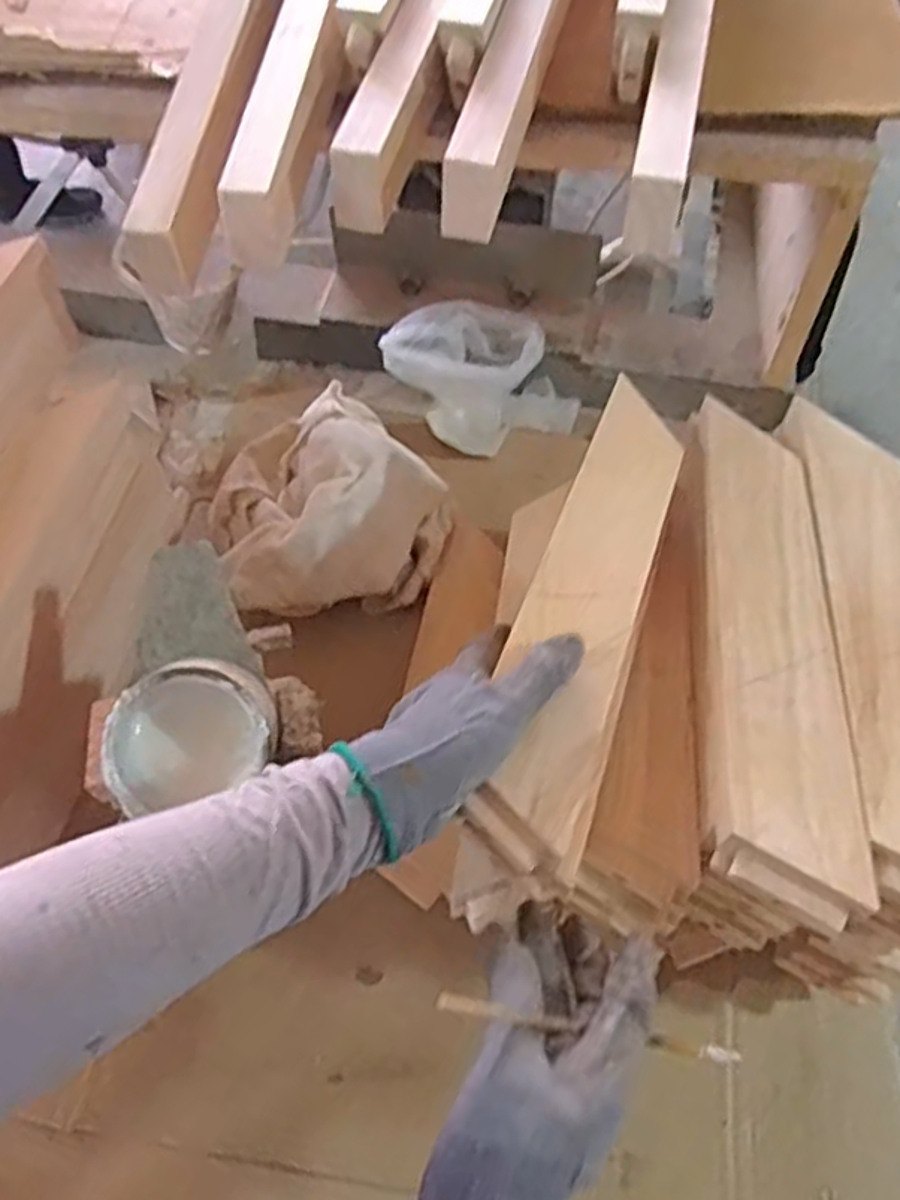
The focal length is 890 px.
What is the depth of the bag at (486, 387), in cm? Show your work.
Opposite edges: (422, 307), (495, 454)
True size ≈ 14.4 cm
Apparent size = sqrt((495 - 422)^2 + (454 - 307)^2) = 164 px
Distance = focal length * true size / apparent size = 890 * 14.4 / 164 = 78.1 cm
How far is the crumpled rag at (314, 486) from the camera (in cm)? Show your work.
Opposite edges: (207, 515), (451, 515)
True size ≈ 18.8 cm
Apparent size = 451 - 207 = 244 px
Distance = focal length * true size / apparent size = 890 * 18.8 / 244 = 68.6 cm
